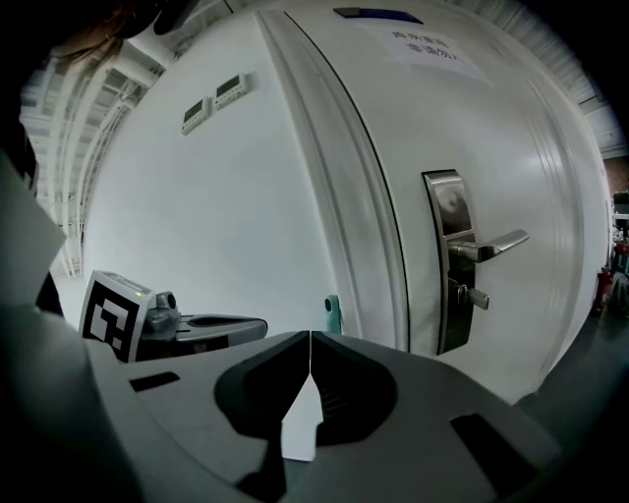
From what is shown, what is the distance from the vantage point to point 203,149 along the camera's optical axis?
0.777ft

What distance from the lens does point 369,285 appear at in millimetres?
202

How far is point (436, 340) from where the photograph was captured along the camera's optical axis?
20.8cm

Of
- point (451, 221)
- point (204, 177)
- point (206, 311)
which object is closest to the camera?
point (451, 221)

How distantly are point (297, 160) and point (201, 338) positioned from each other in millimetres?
257

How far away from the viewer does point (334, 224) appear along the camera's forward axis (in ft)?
0.627

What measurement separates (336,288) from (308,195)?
5.66 inches

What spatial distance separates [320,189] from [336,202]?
2.8 centimetres

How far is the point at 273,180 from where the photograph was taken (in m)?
0.222

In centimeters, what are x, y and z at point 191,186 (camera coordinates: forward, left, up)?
(25.1, 26.7, 14.6)

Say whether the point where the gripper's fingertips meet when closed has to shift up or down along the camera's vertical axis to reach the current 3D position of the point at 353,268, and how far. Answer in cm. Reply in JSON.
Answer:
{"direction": "up", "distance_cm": 3.2}

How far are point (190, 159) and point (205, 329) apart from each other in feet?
1.191

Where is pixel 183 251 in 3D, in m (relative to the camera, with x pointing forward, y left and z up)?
(0.272, 0.297, 0.005)

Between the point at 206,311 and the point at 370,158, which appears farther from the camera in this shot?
the point at 206,311

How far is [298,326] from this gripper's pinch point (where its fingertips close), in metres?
0.159

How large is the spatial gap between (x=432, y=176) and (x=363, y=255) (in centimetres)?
16.6

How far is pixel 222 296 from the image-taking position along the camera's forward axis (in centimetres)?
26.5

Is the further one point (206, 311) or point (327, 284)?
point (206, 311)

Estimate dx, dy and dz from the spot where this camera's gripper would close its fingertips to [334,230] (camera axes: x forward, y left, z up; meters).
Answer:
(0.085, -0.033, 0.083)

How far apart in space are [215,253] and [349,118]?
0.334 meters

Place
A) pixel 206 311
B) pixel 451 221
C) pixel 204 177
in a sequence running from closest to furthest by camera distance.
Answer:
pixel 451 221, pixel 204 177, pixel 206 311

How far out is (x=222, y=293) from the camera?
26.4cm

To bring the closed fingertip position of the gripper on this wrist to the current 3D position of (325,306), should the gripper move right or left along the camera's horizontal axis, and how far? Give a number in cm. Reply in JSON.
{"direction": "right", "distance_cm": 2.5}

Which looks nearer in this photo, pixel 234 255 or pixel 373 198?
pixel 373 198

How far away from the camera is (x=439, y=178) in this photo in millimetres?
171

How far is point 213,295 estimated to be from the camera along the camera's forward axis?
0.269m

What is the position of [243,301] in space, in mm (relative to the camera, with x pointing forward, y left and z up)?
(257, 134, -90)
